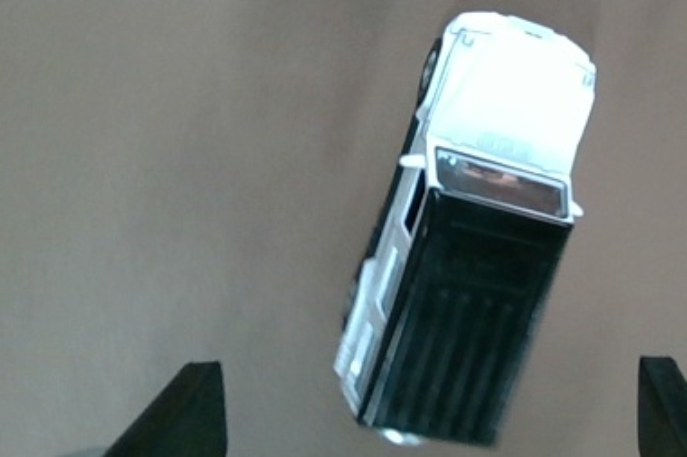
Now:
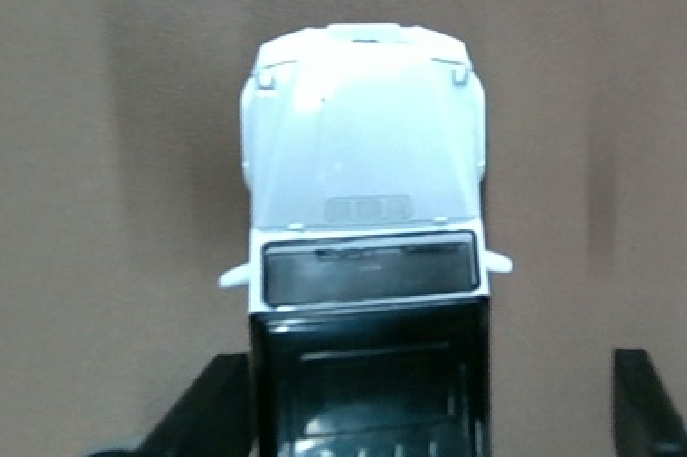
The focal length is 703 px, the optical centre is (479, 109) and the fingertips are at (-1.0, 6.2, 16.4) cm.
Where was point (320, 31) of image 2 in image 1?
[503, 17]
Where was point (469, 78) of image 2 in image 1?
[591, 83]
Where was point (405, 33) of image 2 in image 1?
[558, 39]
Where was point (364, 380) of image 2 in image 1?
[481, 250]
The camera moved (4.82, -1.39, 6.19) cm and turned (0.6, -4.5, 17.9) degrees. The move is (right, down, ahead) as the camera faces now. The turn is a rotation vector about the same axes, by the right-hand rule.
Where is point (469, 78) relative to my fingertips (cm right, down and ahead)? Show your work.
Match in image 1: (591, 83)
Lens distortion: small
Corrected for the turn = (591, 83) rotated by (-0.6, 4.5, -17.9) degrees = (635, 48)
Disparity in x = 635 - 469 = 166 px
Pixels from centre = 635 - 479 = 156 px
Depth = (focal length × move right - pixels from centre × move ahead) / disparity = (703 × 4.82 - 156 × 6.19) / 166 = (3388.46 - 965.64) / 166 = 2422.82 / 166 = 14.6 cm
Right of the camera = (x - centre x) × depth / focal length = (469 - 479) × 14.6 / 703 = -0.2 cm
Down from the camera = (y - centre y) × depth / focal length = (78 - 109) × 14.6 / 703 = -0.6 cm
Offset = (right, down, depth) - fingertips = (-0.2, -0.6, 14.6) - (-1.0, 6.2, 16.4) = (0.8, -6.8, -1.8) cm
Between the fingers? no
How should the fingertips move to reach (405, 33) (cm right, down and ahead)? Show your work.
Match in image 1: (558, 39)
Lens distortion: small
Corrected for the turn = (558, 39) rotated by (-0.6, 4.5, -17.9) degrees = (589, 16)
Disparity in x = 589 - 405 = 184 px
Pixels from centre = 589 - 479 = 110 px
Depth = (focal length × move right - pixels from centre × move ahead) / disparity = (703 × 4.82 - 110 × 6.19) / 184 = (3388.46 - 680.9) / 184 = 2707.56 / 184 = 14.7 cm
Right of the camera = (x - centre x) × depth / focal length = (405 - 479) × 14.7 / 703 = -1.5 cm
Down from the camera = (y - centre y) × depth / focal length = (33 - 109) × 14.7 / 703 = -1.6 cm
Offset = (right, down, depth) - fingertips = (-1.5, -1.6, 14.7) - (-1.0, 6.2, 16.4) = (-0.5, -7.8, -1.7) cm
Between the fingers? no
